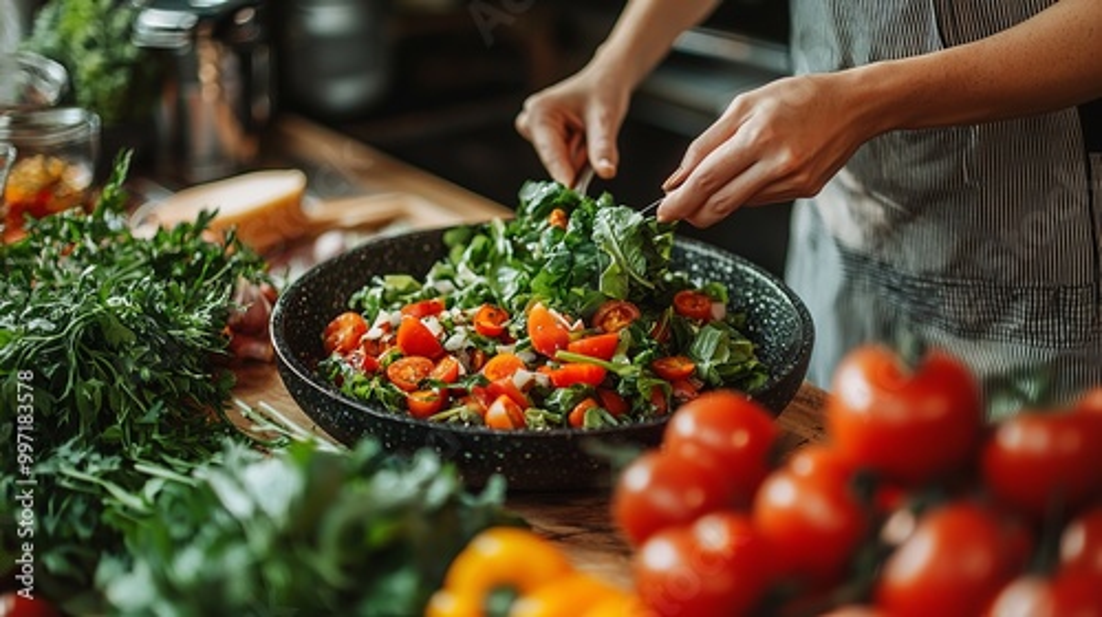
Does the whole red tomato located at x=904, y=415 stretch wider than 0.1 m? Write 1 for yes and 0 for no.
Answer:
0
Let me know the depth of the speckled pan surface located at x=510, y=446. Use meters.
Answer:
1.096 m
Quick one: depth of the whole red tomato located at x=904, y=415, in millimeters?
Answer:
876 mm
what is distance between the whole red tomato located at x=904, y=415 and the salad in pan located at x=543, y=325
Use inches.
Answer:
14.1 in
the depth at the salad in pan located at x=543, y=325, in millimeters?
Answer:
1196 mm
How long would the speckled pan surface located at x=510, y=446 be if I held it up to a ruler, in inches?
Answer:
12.1 in
